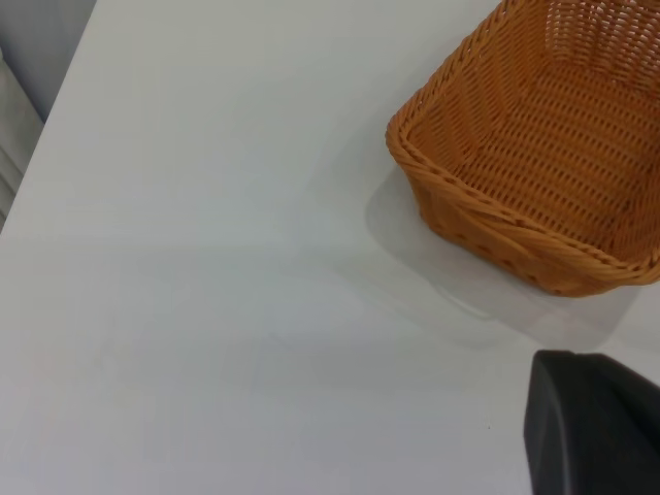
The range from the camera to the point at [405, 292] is 511 millimeters.
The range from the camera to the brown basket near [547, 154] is 558 millimeters.
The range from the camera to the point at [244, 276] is 527 millimeters.
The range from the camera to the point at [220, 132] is 602 millimeters.
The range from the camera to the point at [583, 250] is 403 millimeters.
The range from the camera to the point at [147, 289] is 527 millimeters.
